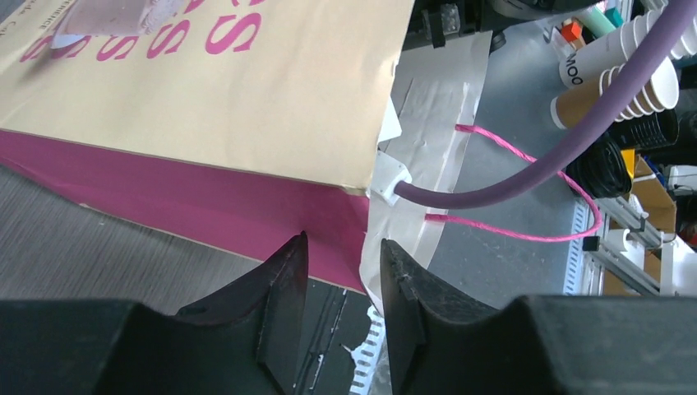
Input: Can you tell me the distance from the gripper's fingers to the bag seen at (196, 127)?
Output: About 7.4 cm
